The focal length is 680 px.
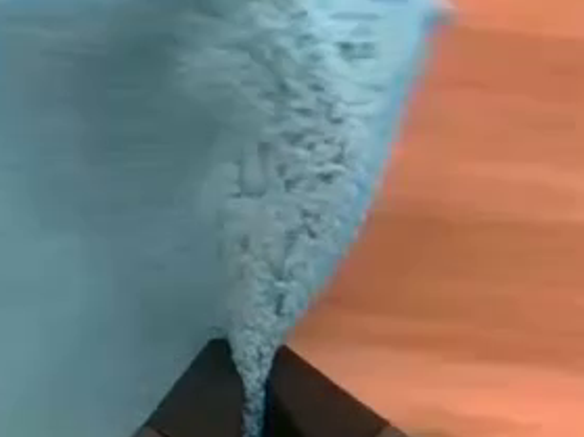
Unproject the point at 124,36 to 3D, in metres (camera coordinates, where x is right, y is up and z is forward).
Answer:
(-0.033, 0.036, 0.132)

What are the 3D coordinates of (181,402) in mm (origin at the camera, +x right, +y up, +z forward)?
(-13, -22, 79)

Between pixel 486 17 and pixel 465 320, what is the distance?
63mm

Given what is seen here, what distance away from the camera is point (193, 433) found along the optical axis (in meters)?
0.070

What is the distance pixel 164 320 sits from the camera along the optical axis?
0.136 meters

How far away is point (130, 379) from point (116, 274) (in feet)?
0.073

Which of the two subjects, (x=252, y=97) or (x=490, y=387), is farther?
(x=490, y=387)

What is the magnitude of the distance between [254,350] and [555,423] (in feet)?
0.257

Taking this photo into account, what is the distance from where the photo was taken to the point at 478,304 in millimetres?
148

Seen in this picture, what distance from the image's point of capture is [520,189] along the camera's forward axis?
150 millimetres

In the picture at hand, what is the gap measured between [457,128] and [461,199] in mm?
15

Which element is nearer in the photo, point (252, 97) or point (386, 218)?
point (252, 97)

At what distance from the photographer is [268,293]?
0.366ft

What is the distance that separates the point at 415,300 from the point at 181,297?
0.051 metres

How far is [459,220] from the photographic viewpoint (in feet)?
0.492

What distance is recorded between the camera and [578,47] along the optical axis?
0.492 feet

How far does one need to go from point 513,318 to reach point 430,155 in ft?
0.125

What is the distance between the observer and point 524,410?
14.6 cm

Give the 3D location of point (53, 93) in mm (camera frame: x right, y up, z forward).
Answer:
(-49, 26, 134)

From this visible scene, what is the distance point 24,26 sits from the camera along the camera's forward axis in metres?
0.132
